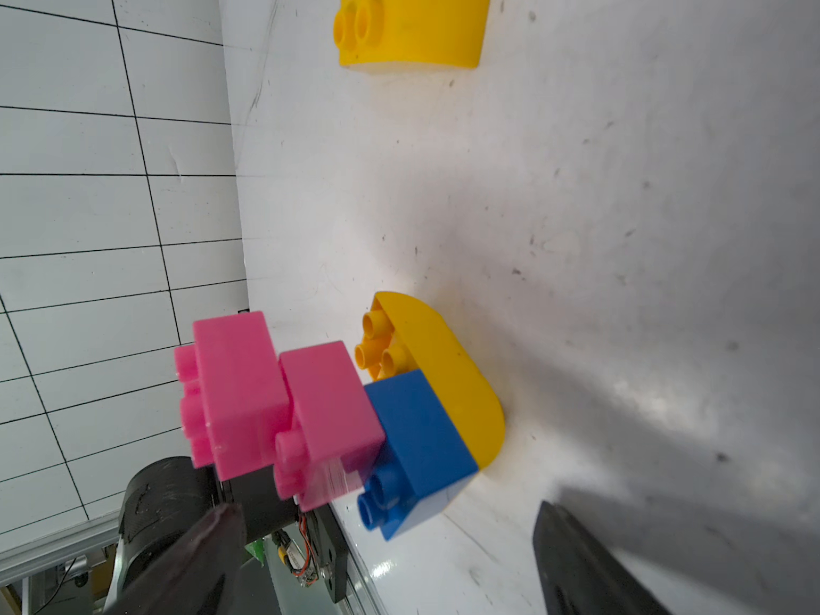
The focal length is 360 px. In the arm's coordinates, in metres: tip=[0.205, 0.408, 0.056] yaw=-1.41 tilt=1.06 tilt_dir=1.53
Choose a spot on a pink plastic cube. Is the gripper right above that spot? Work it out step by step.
Pink plastic cube: pixel (327, 449)
Spot straight below the gripper: (499, 472)
Error right in the picture ≈ -0.007 m
Error up in the picture ≈ 0.022 m
Picture right, in the arm's axes = (cos(yaw), sin(yaw)) = (cos(-1.41), sin(-1.41)) = (0.160, -0.987)
Picture up, in the arm's axes = (-sin(yaw), cos(yaw)) = (0.987, 0.160)
Move = error right * picture right + error up * picture up = -0.007 * (0.160, -0.987) + 0.022 * (0.987, 0.160) = (0.021, 0.010) m
Goal = tip + move = (0.205, 0.408) + (0.021, 0.010) = (0.226, 0.418) m
Length of the move = sqrt(0.021^2 + 0.010^2) = 0.023 m
Lined up (within 0.02 m)? 0.023 >= 0.02, so no
